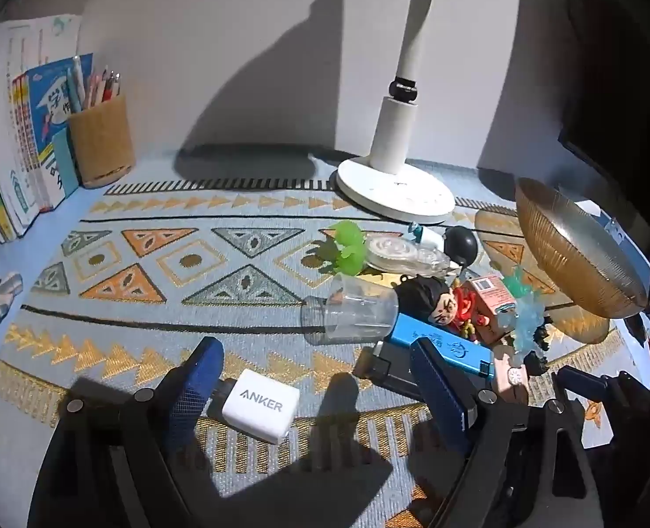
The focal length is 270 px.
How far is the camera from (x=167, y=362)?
5.20 inches

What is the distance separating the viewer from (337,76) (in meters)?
0.309

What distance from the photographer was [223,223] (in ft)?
0.780

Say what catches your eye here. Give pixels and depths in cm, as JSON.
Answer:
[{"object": "white square Anker charger", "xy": [260, 406], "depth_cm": 10.2}, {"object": "blue woven cloth", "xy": [228, 259], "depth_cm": 20.4}]

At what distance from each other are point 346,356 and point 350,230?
0.094 meters

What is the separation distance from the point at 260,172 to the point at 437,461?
0.342 m

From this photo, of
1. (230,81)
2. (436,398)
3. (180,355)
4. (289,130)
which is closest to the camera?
(436,398)

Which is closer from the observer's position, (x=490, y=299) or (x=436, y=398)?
(x=436, y=398)

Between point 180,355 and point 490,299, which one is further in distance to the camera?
point 490,299

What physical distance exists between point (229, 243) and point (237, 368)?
115 millimetres

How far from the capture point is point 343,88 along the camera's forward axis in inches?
12.69

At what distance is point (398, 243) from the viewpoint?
216 millimetres

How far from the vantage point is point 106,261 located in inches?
7.07

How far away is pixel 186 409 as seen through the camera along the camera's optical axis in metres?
0.071

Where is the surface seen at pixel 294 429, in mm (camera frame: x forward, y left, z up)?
(119, 15, -84)

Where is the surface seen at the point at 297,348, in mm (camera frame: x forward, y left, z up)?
(156, 16, -51)

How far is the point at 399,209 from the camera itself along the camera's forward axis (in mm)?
268

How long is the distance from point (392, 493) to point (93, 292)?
9.55 inches
